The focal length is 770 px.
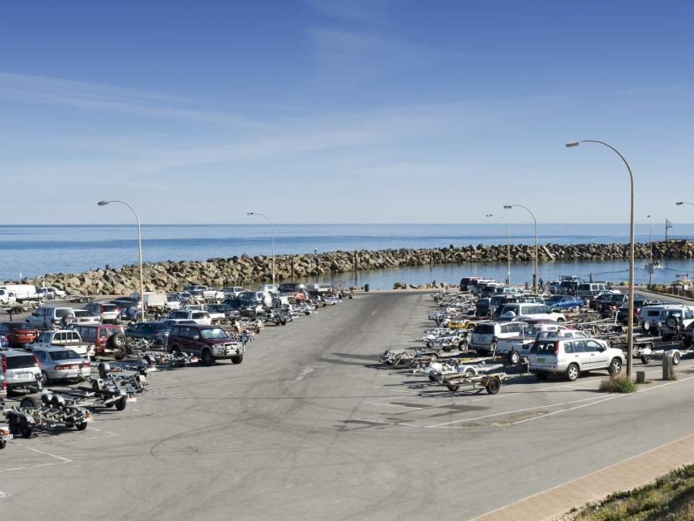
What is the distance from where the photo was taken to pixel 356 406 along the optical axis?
2536 centimetres

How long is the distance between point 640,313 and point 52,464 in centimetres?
3638

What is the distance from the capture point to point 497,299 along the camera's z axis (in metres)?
53.3

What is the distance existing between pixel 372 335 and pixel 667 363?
62.0 ft

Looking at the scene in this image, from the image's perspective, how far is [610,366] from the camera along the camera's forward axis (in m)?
31.1

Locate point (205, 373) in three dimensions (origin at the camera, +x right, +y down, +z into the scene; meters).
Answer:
(-6.06, 4.86, 33.09)

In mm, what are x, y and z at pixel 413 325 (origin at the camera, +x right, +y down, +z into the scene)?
(4330, 4194, 50025)

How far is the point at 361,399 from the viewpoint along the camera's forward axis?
1046 inches

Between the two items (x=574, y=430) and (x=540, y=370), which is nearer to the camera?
(x=574, y=430)

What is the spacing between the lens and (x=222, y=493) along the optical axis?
16.2 meters

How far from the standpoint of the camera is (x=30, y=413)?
21.7m

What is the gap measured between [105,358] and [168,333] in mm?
3210

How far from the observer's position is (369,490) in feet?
53.9

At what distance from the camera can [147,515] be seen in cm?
1490

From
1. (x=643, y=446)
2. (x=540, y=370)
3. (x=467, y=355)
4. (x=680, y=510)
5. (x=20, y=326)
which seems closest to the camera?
(x=680, y=510)

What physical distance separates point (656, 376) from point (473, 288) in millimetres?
43448

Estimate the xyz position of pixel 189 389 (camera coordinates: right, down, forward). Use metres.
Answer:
(-5.96, 4.87, 29.08)

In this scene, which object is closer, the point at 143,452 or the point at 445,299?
the point at 143,452

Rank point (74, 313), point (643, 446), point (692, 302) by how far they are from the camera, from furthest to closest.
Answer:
point (692, 302) → point (74, 313) → point (643, 446)

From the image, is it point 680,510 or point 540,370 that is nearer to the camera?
point 680,510

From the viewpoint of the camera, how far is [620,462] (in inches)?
711

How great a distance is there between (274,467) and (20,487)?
559 cm

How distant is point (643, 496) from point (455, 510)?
3497 mm
